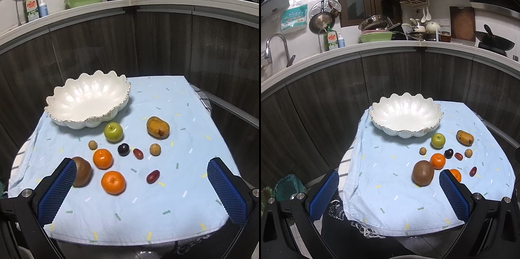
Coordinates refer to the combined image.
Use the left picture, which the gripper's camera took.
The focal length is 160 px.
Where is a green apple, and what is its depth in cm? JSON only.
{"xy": [113, 132], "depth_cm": 38.0}
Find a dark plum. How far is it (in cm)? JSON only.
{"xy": [123, 149], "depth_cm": 35.5}
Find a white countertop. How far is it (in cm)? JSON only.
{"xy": [190, 2], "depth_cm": 44.5}
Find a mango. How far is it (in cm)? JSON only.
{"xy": [158, 126], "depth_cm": 38.1}
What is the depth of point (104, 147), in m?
0.389
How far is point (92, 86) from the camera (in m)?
0.580
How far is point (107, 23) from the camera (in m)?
0.684
